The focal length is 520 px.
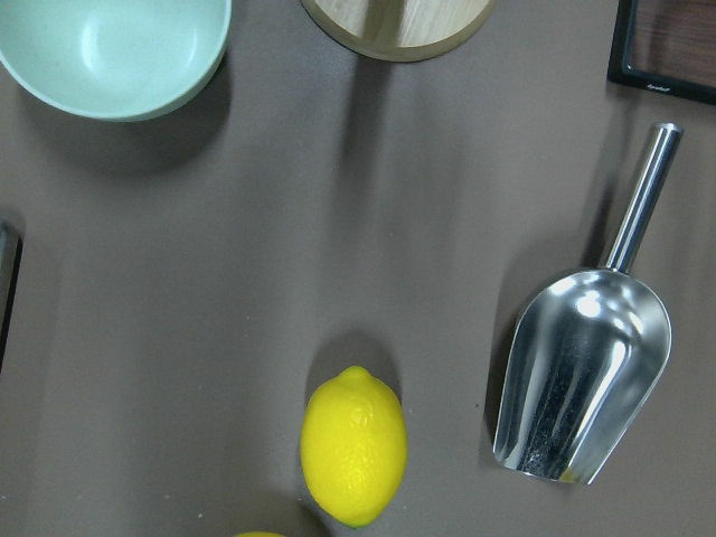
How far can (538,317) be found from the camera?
12.75 inches

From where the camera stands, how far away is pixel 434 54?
1.166ft

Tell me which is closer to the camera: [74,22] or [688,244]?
[74,22]

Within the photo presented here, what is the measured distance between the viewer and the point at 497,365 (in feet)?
1.169

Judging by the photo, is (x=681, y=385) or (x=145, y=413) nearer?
(x=145, y=413)

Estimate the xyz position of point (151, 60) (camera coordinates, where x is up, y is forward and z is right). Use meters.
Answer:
(0.134, 0.337, -0.136)

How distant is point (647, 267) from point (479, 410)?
0.156 m

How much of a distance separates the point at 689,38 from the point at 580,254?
17.3 centimetres

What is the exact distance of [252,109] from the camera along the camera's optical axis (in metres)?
0.348

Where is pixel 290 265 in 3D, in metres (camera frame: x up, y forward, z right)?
(0.001, 0.348, -0.046)

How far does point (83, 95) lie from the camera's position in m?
0.314

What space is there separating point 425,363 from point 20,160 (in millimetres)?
299

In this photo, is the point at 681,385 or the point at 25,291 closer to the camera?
the point at 25,291

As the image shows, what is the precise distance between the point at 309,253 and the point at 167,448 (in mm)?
158

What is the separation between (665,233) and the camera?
0.368 meters

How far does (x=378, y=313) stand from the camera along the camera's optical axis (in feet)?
1.152

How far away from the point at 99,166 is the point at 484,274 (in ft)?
0.880

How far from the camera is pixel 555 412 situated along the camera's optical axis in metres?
0.338

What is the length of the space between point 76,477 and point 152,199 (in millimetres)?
187

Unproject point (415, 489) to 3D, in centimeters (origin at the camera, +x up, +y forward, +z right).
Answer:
(-15.1, 35.0, 3.8)

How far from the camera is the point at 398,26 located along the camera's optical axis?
1.138 ft
